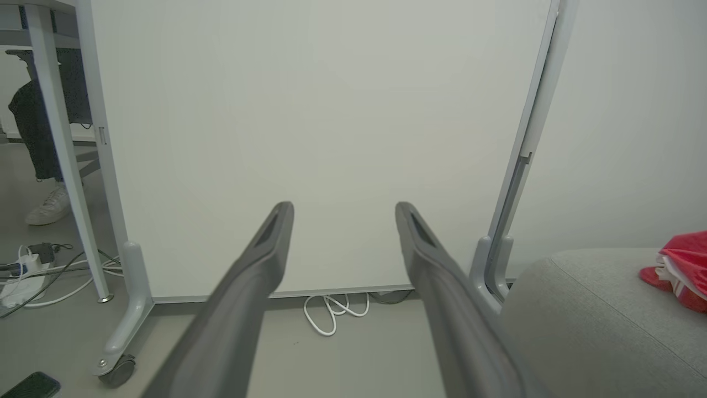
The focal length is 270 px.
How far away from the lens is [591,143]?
2.539 feet

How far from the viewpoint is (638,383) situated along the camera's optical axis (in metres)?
0.34

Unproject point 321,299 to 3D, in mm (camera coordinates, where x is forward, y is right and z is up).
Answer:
(852, -102, -344)

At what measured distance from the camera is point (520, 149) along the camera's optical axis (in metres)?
0.75

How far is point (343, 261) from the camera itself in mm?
762

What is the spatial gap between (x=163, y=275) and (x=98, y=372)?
226 mm

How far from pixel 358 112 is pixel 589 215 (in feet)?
2.80

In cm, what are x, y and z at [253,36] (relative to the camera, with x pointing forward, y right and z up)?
(53.3, -20.2, 31.1)

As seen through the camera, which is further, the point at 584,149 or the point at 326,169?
the point at 584,149

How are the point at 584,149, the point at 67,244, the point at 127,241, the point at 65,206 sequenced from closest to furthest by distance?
the point at 127,241 → the point at 584,149 → the point at 67,244 → the point at 65,206

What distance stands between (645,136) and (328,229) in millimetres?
1016

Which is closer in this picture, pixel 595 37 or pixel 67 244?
pixel 595 37

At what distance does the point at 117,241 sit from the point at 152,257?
84 millimetres

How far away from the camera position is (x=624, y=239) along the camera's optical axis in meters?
0.95

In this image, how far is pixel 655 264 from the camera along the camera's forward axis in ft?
1.64

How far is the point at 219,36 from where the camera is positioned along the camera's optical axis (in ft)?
1.71

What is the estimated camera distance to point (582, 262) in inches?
20.52

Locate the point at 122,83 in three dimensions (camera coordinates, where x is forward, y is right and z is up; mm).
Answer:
(517, -460, 215)

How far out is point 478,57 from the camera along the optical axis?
2.071ft

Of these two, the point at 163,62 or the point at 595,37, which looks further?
the point at 595,37

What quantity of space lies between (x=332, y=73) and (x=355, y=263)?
0.50 metres

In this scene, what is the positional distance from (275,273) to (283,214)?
22 millimetres

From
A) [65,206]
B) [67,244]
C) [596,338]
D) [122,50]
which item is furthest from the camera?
[65,206]
